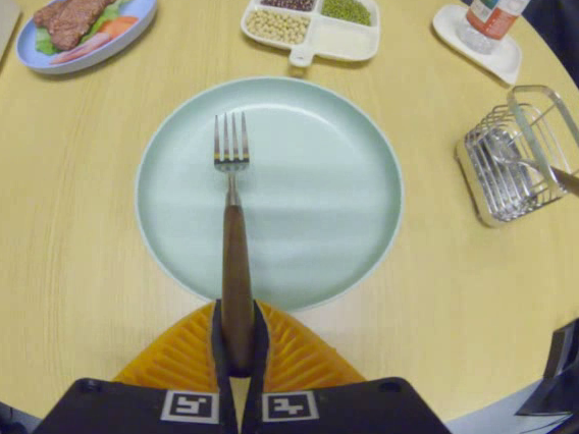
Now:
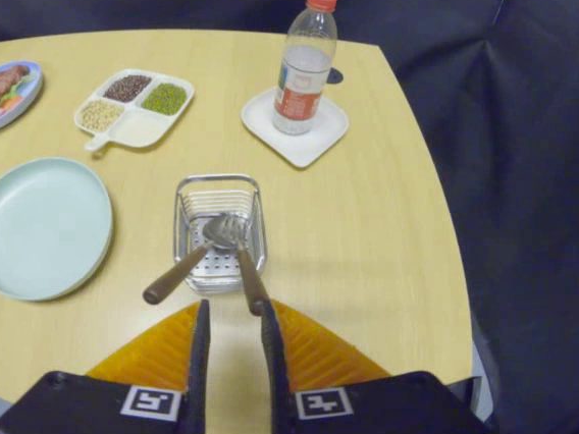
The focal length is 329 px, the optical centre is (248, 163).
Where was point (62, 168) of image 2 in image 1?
[273, 88]
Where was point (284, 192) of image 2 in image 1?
hidden
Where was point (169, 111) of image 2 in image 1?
[364, 22]
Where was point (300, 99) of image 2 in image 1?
[507, 19]
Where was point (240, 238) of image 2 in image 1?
[508, 156]
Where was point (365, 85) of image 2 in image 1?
hidden
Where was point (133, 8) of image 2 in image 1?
out of view
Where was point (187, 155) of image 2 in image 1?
[401, 72]
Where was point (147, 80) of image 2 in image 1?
out of view
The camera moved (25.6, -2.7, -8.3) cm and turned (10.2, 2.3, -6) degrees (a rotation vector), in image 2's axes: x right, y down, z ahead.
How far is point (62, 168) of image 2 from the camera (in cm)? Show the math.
Match in image 1: (273, 88)
Lens distortion: too large to triangulate
Estimated depth ~ 37.8 cm
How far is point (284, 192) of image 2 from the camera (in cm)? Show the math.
Match in image 1: hidden, so can't triangulate
Estimated depth ~ 39.7 cm
